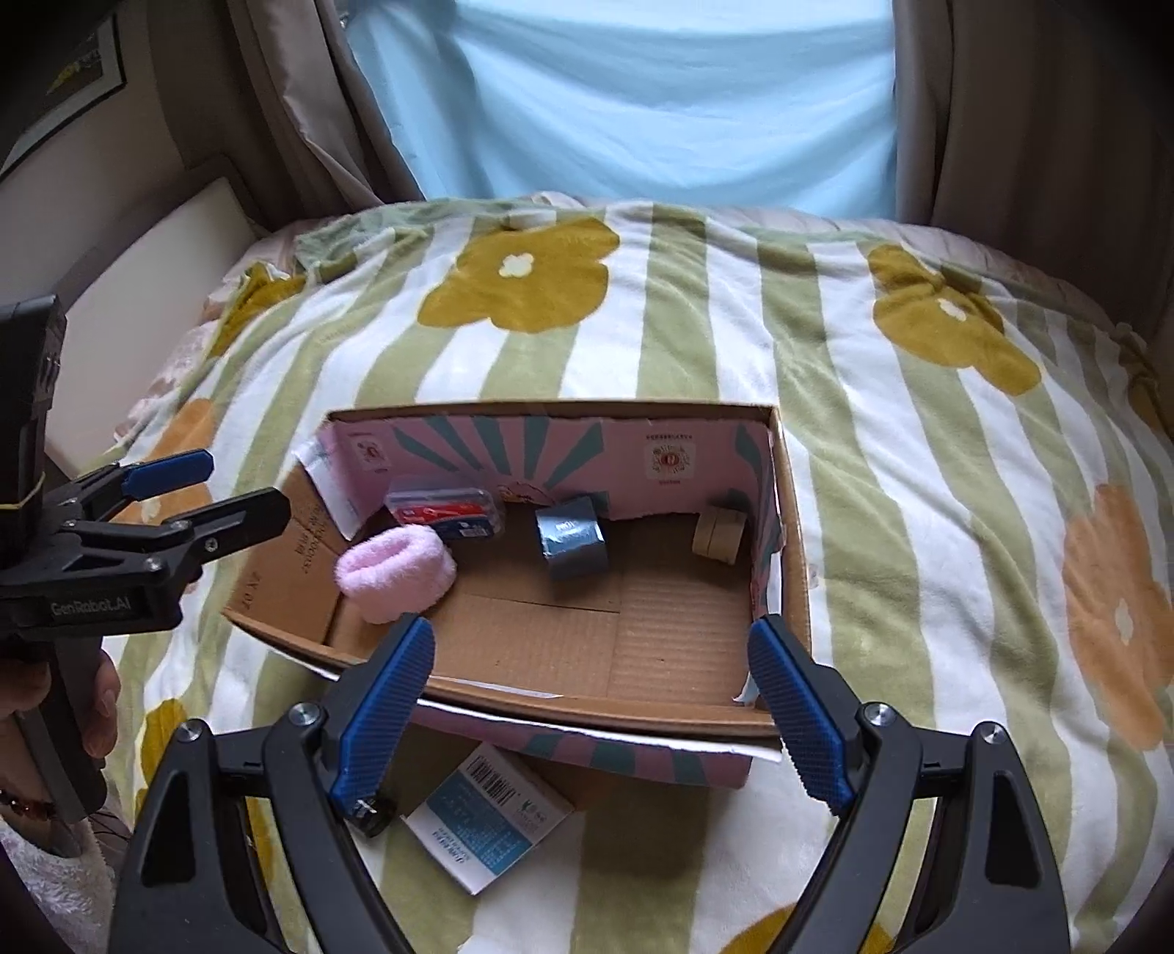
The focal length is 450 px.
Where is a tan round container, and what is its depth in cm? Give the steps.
Position in the image: (720, 534)
Edge pixels: (711, 560), (725, 508)
Size in the image = sqrt((725 - 711)^2 + (560 - 508)^2) = 54 px
Actual size: about 3.4 cm
Depth = focal length * actual size / size in the image = 450 * 3.4 / 54 = 28.3 cm
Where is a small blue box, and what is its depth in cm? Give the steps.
Position in the image: (571, 545)
Edge pixels: (561, 502), (582, 575)
Size in the image = sqrt((582 - 561)^2 + (575 - 502)^2) = 76 px
Actual size: about 5.0 cm
Depth = focal length * actual size / size in the image = 450 * 5.0 / 76 = 29.6 cm
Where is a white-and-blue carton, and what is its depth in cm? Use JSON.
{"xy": [489, 815], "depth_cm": 21.1}
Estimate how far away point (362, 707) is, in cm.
7.6
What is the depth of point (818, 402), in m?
0.372
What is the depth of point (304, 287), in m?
0.574
